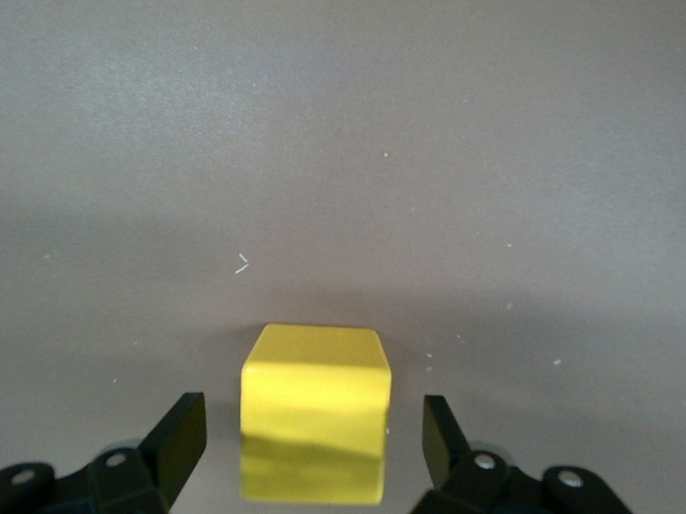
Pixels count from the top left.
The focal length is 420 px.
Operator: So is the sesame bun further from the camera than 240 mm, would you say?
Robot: There isn't a sesame bun in this view.
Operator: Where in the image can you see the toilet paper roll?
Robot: I'd need a view that shows the toilet paper roll, and this one doesn't.
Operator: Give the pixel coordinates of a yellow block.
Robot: <314, 422>
